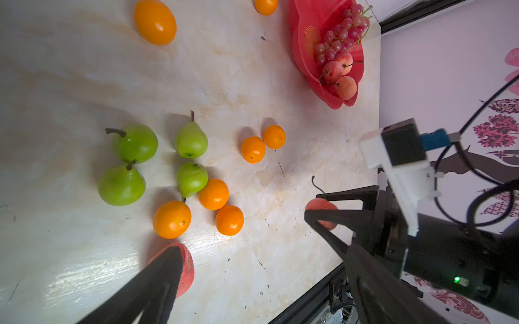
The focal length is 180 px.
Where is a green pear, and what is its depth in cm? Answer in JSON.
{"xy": [121, 187], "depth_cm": 13.6}
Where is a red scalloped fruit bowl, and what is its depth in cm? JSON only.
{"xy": [314, 16], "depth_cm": 35.7}
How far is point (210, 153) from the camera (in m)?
0.215
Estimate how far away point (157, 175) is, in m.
0.177
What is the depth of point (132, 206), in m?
0.165
